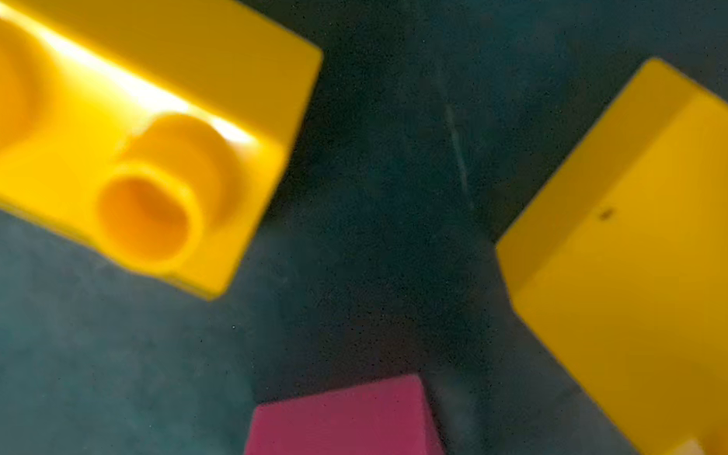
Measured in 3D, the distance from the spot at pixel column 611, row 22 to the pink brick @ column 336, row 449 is 69 mm.
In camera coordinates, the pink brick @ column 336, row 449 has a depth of 84 mm.
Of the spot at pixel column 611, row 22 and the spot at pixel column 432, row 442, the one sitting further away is the spot at pixel column 432, row 442.
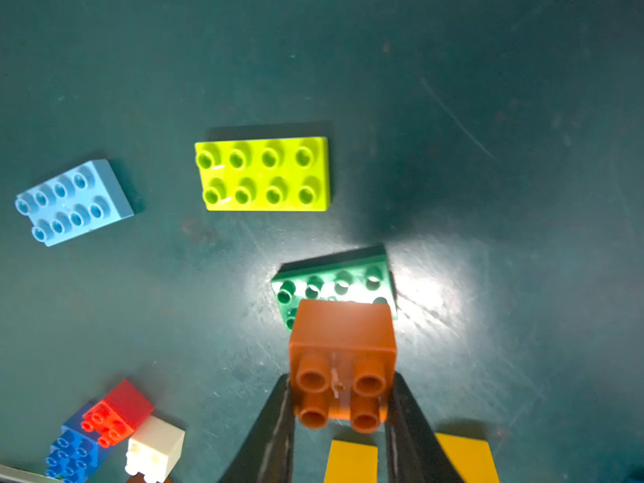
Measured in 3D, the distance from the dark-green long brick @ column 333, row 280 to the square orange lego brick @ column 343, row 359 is 64 mm.
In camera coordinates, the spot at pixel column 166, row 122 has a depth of 147 mm.
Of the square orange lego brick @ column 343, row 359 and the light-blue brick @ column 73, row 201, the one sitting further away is the light-blue brick.
